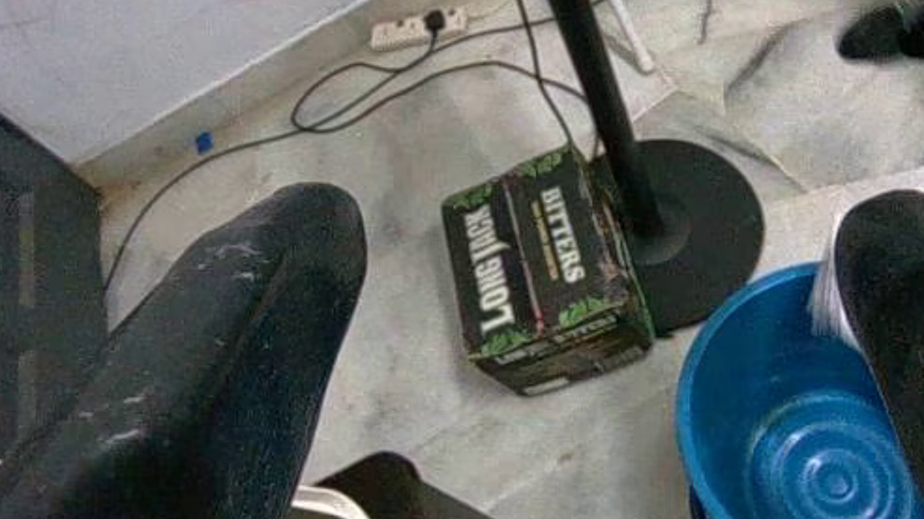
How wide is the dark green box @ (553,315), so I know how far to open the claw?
20.3 cm.
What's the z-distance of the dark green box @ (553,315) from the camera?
82.4 cm.
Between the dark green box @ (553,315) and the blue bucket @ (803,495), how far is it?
31.7 cm.
